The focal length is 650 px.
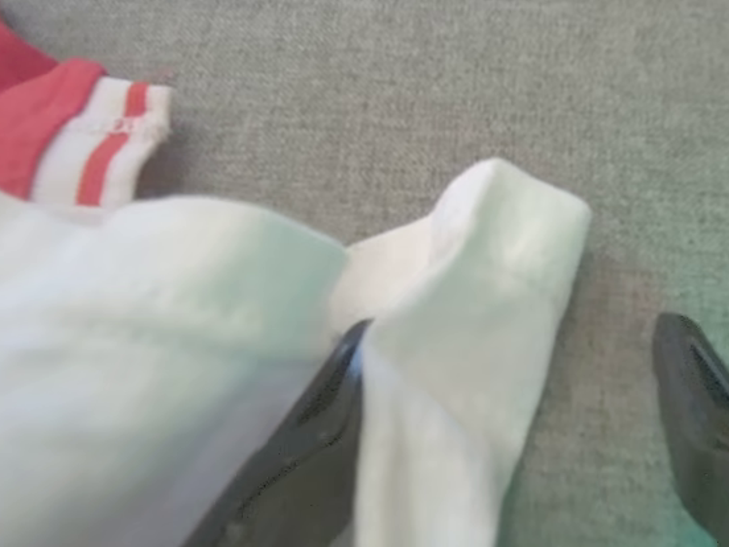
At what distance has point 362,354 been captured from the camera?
0.314ft

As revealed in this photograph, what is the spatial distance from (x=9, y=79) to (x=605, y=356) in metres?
0.12

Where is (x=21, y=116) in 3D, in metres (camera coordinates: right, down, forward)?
(-0.060, -0.028, 0.133)

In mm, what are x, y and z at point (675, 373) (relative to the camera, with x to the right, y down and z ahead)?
(43, 14, 84)

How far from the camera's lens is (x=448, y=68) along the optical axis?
0.13 meters

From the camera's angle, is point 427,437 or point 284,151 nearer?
point 427,437

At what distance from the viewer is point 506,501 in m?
0.09

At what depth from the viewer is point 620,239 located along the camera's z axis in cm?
10.3

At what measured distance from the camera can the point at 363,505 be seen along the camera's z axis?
86 mm

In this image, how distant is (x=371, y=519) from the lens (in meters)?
0.09

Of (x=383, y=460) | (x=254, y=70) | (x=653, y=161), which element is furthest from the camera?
(x=254, y=70)

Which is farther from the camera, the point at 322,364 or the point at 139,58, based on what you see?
the point at 139,58

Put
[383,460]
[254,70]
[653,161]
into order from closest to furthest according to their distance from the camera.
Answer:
[383,460], [653,161], [254,70]

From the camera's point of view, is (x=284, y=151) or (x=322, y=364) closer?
(x=322, y=364)

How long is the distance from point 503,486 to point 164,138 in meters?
0.09

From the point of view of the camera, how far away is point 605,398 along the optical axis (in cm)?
9.2

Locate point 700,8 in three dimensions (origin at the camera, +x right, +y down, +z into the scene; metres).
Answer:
(0.068, -0.055, 0.123)

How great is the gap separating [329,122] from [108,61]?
0.171ft

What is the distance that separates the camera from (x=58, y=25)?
0.16 metres

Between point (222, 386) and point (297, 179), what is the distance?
0.135 feet

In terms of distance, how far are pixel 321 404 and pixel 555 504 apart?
0.116ft

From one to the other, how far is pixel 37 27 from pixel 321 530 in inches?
5.21

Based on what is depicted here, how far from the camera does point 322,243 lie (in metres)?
0.11
